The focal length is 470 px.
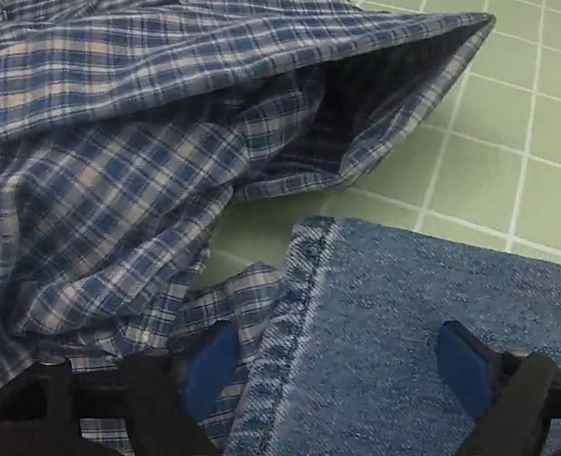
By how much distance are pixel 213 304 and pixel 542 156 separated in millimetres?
166

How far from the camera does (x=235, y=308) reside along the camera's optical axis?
17.1cm

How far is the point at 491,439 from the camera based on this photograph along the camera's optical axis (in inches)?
2.53

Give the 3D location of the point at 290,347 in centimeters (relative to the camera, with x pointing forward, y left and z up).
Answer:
(16.1, -0.3, -4.1)

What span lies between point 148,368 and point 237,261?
10.1 cm

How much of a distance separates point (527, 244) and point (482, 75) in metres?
0.105

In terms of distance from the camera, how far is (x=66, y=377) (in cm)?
8.8

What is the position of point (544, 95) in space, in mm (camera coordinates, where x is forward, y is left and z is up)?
(221, -142, 73)

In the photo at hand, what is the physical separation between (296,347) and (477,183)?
4.32 inches

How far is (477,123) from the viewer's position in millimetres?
217

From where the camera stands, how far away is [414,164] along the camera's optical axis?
208mm

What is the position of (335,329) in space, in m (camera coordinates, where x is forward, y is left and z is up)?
(0.163, -0.019, -0.035)

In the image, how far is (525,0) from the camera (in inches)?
10.53

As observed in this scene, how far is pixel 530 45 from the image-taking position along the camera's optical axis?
0.243 m

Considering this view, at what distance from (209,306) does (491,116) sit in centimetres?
16.3

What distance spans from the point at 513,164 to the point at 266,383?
0.148 meters

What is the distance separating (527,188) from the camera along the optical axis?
0.194 meters

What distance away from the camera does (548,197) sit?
19.0cm
